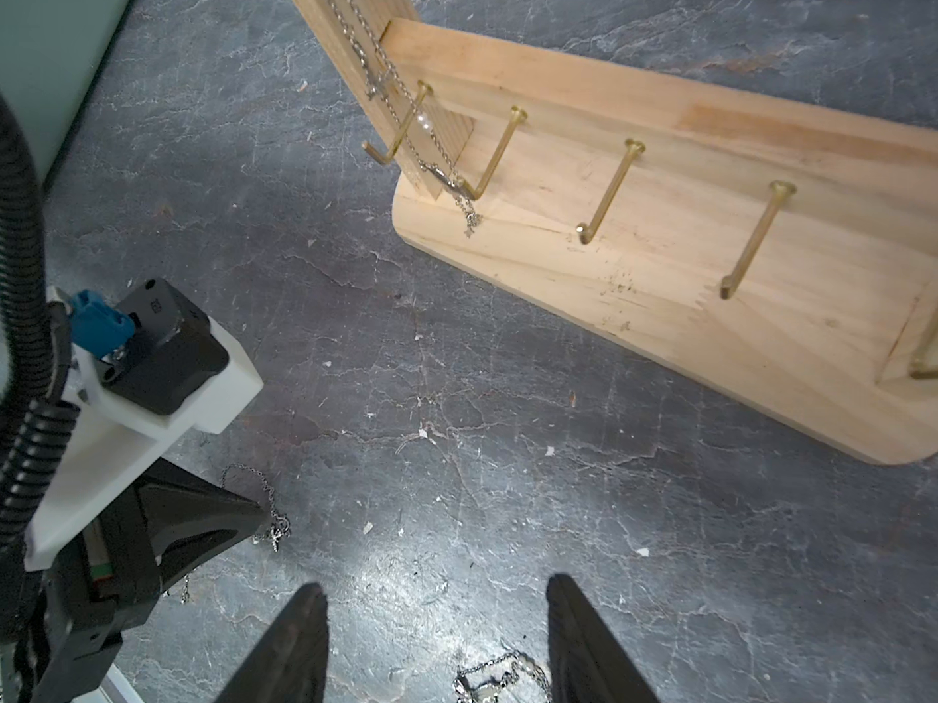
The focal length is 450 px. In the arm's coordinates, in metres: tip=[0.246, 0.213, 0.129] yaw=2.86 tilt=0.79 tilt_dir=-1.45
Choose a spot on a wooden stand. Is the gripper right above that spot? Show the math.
Wooden stand: at (848, 339)
Where the gripper would land: (531, 551)
Gap right in the picture ≈ 0.125 m
Gap up in the picture ≈ 0.079 m
Picture right, in the arm's axes = (cos(yaw), sin(yaw)) = (cos(2.86), sin(2.86)) = (-0.961, 0.278)
Picture up, in the arm's axes = (-sin(yaw), cos(yaw)) = (-0.278, -0.961)
Move = gap right × picture right + gap up × picture up = 0.125 × (-0.961, 0.278) + 0.079 × (-0.278, -0.961) = (-0.142, -0.041) m
New position = tip + move = (0.246, 0.213) + (-0.142, -0.041) = (0.104, 0.172) m
Distance to move = √((-0.142)² + (-0.041)²) = 0.148 m
Lined up (within 0.02 m)? 0.148 ≥ 0.02, so no
